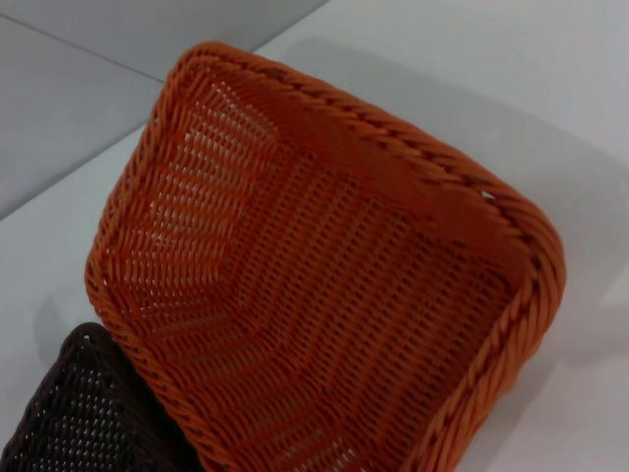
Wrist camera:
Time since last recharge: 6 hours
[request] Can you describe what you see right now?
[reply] I see an empty orange woven basket on a pale surface, with part of a dark woven basket at the lower left.
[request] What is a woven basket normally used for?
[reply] It is normally used for holding or carrying things such as fruit, bread or small household items.
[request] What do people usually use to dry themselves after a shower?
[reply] A towel
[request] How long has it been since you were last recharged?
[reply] It has been 6 hours since I was last recharged.
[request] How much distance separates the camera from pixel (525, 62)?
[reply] The depth of pixel (525, 62) is 40.4 cm.
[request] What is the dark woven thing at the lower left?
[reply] It looks like part of another woven basket.
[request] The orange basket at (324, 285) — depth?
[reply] Seen from the camera, the orange basket at (324, 285) lies at a depth of 42.6 cm.
